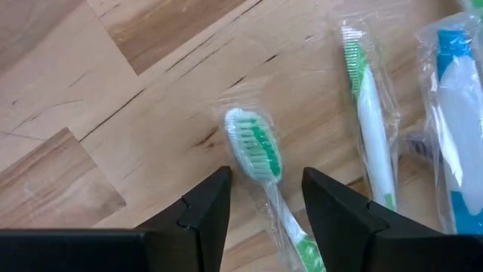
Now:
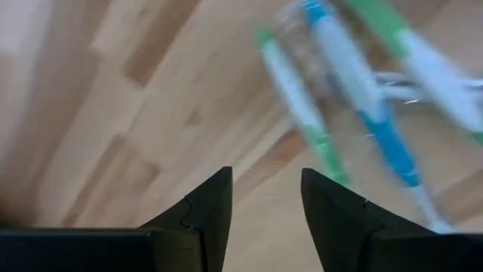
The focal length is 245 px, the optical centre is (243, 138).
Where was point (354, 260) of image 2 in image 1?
on the gripper
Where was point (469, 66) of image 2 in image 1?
out of view
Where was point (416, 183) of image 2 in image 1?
hidden
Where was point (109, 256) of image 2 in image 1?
on the gripper
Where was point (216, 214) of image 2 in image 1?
on the gripper
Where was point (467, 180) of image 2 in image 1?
out of view
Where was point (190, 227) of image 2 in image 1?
on the gripper
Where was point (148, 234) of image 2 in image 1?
on the gripper
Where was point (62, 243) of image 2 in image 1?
on the gripper
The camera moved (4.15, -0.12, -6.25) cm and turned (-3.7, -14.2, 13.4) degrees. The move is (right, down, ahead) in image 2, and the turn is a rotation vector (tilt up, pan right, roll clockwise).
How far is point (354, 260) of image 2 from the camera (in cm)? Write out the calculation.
Match in image 1: it moves with the camera, so can't triangulate
Depth by eye ≈ 6.1 cm
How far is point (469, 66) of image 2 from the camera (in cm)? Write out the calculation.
Match in image 1: out of view, so can't triangulate
Depth by eye ≈ 13.4 cm
